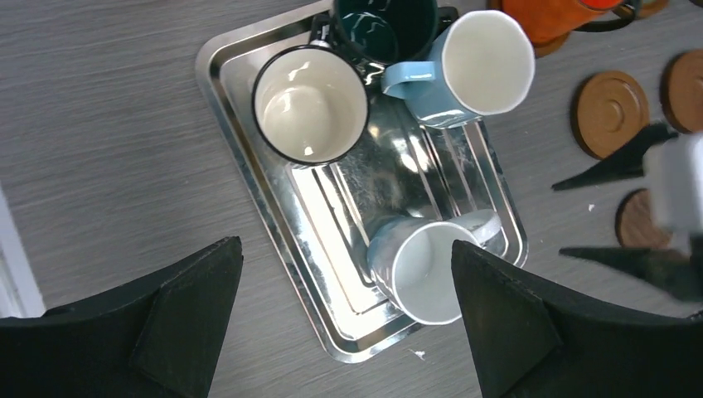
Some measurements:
Lining my fingers up with the silver tray near <416, 172> takes a sideways move of 7 cm right.
The straight-line distance between the gripper tips and the cup near <469, 83> is 24 cm.
The approach-axis offset between the TCP and the silver tray near <416, 172> is 19 cm.
